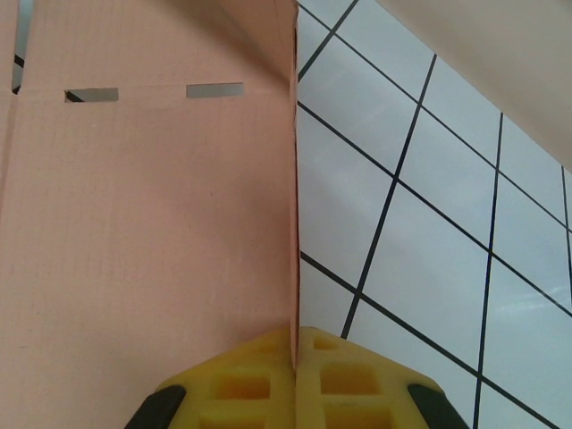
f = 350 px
### Between the spot at pixel (105,217) and the spot at pixel (328,329), which is nearer the lens?
the spot at pixel (105,217)

### Judging from the image, how far is the spot at pixel (418,382) from the spot at pixel (418,277)?
roughly 0.180 m

### how far away is the spot at pixel (418,277) from the camera in this shot
roughly 0.231 m

### does the spot at pixel (378,157) sit closer to the lens than the spot at pixel (418,382) does
Reply YES or NO.
NO

### Looking at this photo, would you say the spot at pixel (424,116) is nearer to the camera than the spot at pixel (15,232)? Reply YES or NO.
NO

